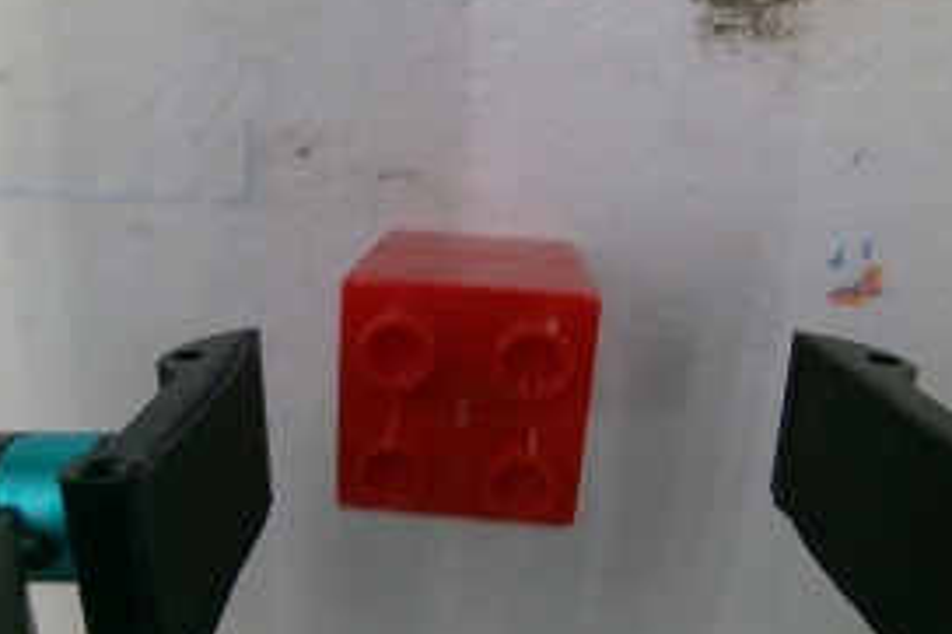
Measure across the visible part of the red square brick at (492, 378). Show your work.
Physical span ≈ 3.0 cm
Edges: (341, 366), (589, 386)
Apparent span = √((589 − 341)² + (386 − 366)²) = 249 px
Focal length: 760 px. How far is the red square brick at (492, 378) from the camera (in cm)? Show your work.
Distance from the camera = focal length × physical span ÷ apparent span = 760 × 3.0 ÷ 249 = 9.2 cm
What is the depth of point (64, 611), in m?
0.149
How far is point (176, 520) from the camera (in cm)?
7.3
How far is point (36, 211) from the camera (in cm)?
13.1
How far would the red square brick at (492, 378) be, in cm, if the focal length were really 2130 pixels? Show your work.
Distance from the camera = focal length × physical span ÷ apparent span = 2130 × 3.0 ÷ 249 = 25.7 cm
